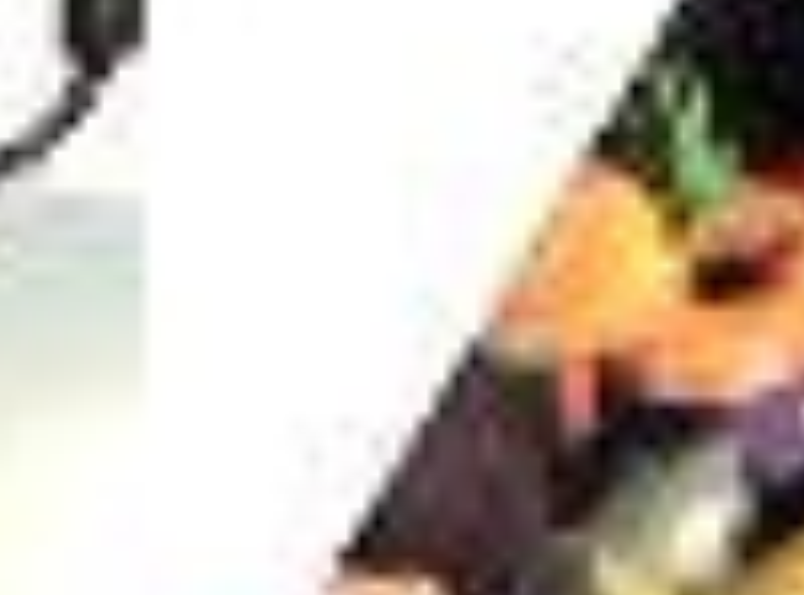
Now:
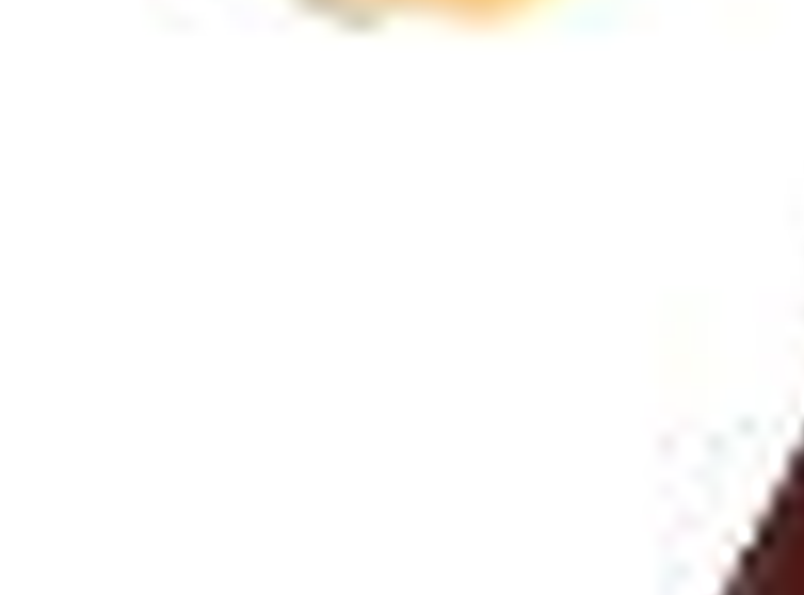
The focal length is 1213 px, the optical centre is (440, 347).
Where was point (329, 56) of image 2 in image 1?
out of view
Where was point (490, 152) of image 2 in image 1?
out of view
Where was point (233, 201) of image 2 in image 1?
out of view
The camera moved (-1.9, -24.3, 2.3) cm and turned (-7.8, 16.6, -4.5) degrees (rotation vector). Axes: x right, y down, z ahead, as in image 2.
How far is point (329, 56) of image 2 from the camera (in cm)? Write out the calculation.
In image 1: out of view, so can't triangulate
Depth: about 14.5 cm
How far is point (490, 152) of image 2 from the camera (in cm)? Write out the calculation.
In image 1: out of view, so can't triangulate
Depth: about 16.7 cm
